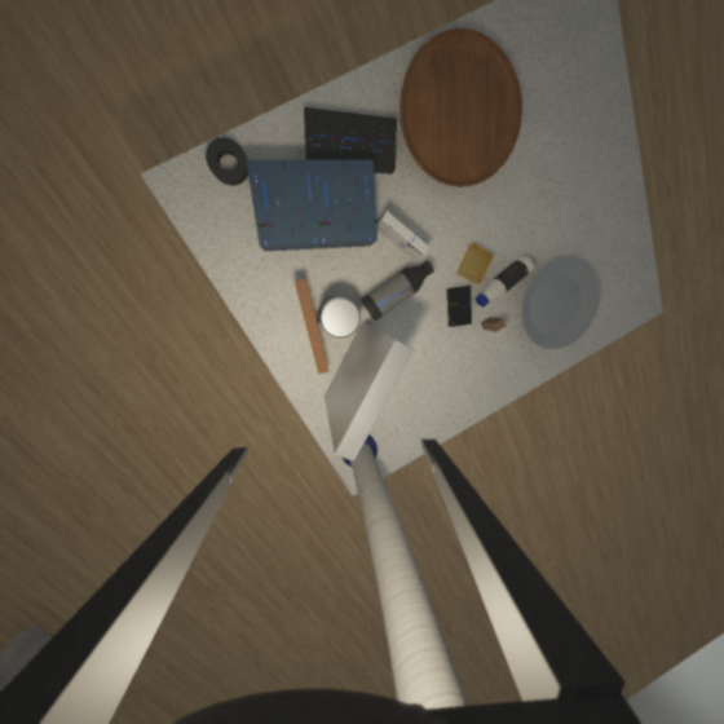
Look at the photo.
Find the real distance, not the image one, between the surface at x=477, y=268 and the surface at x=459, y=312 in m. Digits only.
0.11

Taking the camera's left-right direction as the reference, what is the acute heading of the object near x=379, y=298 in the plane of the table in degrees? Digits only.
34

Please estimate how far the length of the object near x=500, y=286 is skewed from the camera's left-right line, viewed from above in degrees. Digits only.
38

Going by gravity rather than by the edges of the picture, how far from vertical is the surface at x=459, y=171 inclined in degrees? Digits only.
90

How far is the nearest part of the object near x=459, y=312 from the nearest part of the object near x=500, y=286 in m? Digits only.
0.01

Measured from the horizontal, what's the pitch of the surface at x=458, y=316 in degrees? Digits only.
2

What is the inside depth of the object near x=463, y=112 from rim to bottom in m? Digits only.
0.02

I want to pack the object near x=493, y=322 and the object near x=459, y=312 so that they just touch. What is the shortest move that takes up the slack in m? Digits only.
0.03

